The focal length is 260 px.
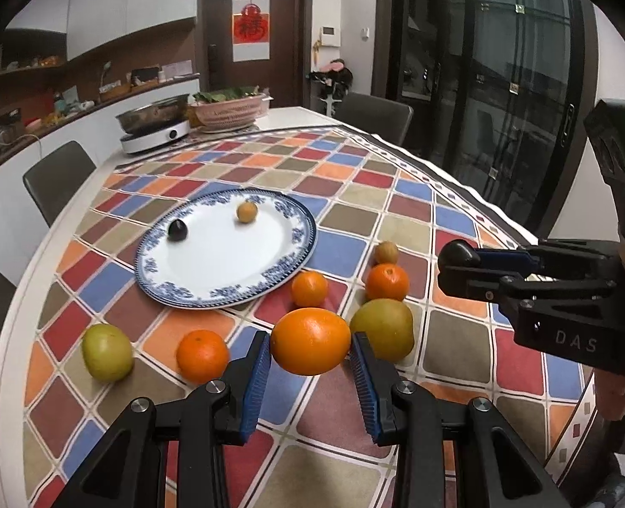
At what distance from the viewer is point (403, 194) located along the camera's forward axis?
1.331 feet

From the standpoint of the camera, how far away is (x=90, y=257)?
27.3 centimetres

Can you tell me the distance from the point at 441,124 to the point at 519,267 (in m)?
1.611

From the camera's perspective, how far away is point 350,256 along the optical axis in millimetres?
279

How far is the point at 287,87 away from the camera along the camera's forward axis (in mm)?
2082

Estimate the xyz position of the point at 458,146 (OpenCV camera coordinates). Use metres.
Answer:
(0.843, -0.639, 1.256)

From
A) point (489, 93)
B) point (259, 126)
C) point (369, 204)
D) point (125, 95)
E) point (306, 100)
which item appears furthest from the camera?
point (306, 100)

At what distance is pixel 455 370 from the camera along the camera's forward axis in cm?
17.5

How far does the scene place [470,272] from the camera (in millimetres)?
131

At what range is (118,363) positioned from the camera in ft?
0.469

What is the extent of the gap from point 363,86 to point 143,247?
2.091 meters

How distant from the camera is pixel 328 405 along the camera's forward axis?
6.24 inches

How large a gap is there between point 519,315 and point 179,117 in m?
0.906

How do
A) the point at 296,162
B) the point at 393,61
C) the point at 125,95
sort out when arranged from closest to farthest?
the point at 296,162 < the point at 125,95 < the point at 393,61

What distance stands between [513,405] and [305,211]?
306mm

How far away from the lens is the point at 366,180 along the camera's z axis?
1.427ft

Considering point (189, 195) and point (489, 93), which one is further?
point (489, 93)

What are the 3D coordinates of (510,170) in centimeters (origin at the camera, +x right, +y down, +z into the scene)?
(100.3, -44.4, 99.1)

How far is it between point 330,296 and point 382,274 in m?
0.052

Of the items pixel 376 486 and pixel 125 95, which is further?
pixel 125 95

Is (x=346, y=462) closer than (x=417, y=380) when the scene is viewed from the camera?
Yes

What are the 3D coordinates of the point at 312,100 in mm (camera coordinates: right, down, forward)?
(7, -1402, 2074)

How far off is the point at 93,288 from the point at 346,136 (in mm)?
688
